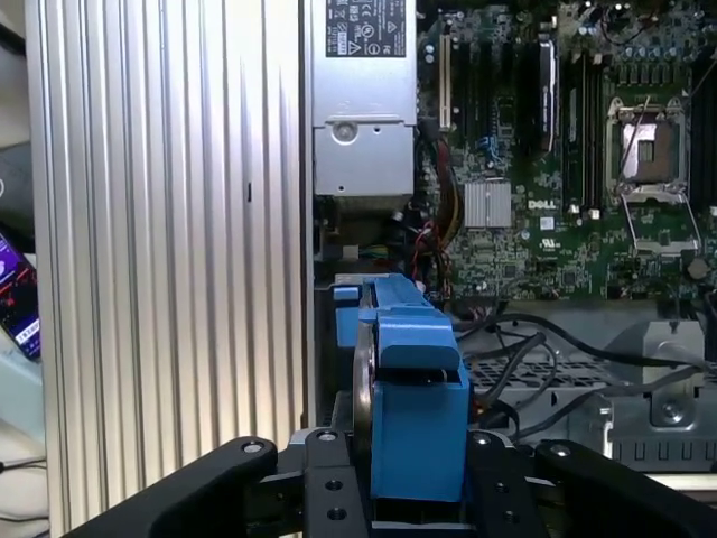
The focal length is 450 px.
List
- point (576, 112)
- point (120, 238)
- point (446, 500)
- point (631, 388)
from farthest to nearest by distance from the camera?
point (120, 238) → point (576, 112) → point (631, 388) → point (446, 500)

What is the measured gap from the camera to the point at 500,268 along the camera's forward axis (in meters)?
0.430

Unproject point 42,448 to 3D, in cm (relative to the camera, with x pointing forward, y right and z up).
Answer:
(54.1, -39.0, -21.5)

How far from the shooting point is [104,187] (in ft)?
1.439

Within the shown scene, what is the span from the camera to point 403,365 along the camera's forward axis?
107mm

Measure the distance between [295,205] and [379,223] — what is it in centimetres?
9.0

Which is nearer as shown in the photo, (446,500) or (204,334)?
(446,500)

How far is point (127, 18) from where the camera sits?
0.437 metres

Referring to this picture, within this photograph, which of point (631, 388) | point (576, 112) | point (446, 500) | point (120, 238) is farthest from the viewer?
point (120, 238)

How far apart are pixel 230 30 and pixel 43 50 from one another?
0.189m

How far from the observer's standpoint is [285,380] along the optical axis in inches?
17.72

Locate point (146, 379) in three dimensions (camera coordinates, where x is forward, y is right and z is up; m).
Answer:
(0.443, -0.213, -0.105)

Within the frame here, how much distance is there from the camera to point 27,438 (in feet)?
1.773

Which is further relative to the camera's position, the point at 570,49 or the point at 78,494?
the point at 78,494

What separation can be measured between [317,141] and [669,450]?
36.5cm

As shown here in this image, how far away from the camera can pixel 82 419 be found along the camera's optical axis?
0.447 meters

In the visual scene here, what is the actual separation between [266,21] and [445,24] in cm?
17.7

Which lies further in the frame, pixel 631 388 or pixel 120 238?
pixel 120 238

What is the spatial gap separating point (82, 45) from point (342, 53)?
32.7cm

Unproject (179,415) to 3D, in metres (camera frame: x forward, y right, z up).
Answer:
(0.448, -0.180, -0.142)

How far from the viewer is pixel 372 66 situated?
27.7cm

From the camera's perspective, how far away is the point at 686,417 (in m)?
0.353

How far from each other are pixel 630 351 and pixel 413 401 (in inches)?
13.32
